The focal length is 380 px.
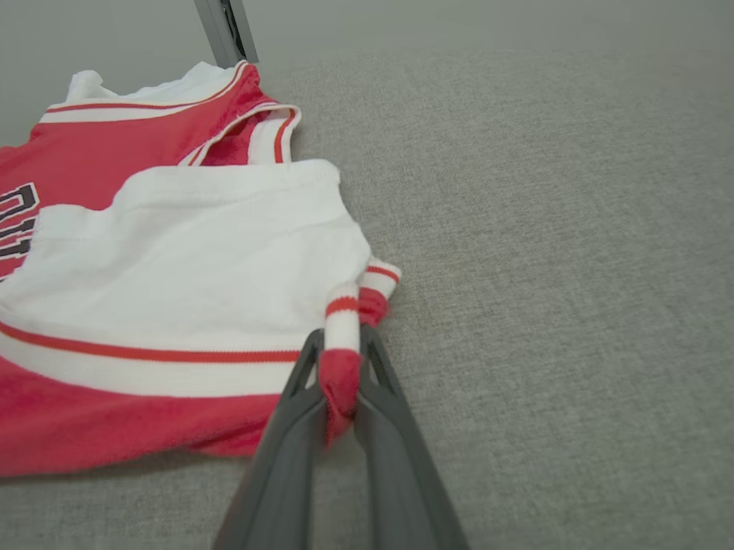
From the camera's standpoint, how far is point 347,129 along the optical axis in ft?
0.711

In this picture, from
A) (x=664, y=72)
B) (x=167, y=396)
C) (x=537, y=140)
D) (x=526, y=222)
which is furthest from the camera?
(x=664, y=72)

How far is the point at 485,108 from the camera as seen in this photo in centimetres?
22.1

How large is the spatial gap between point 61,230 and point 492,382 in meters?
0.183

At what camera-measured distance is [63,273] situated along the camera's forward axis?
0.448ft

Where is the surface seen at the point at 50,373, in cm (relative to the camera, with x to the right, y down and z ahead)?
(-10.7, 3.3, 11.5)

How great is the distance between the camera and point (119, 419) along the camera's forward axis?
106mm

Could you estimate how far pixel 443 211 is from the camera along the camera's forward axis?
16.4 cm

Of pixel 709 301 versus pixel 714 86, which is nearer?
pixel 709 301

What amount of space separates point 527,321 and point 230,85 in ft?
0.755

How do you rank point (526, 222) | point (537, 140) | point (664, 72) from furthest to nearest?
point (664, 72)
point (537, 140)
point (526, 222)

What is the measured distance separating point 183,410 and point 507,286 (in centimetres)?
11.5

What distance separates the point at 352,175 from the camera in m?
0.185

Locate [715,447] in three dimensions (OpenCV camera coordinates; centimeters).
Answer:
(9.6, 4.7, 10.2)

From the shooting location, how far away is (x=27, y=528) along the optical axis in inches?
3.63

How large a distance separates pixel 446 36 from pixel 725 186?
0.241m

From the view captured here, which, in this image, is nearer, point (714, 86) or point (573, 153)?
point (573, 153)

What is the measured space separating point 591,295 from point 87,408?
17.1 centimetres

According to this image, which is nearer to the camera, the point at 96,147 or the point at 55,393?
the point at 55,393

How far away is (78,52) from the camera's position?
54.7 cm

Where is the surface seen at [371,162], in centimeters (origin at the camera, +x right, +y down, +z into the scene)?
(0.2, -5.6, 19.1)

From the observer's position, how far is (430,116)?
0.218m

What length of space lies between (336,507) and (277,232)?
0.097 meters
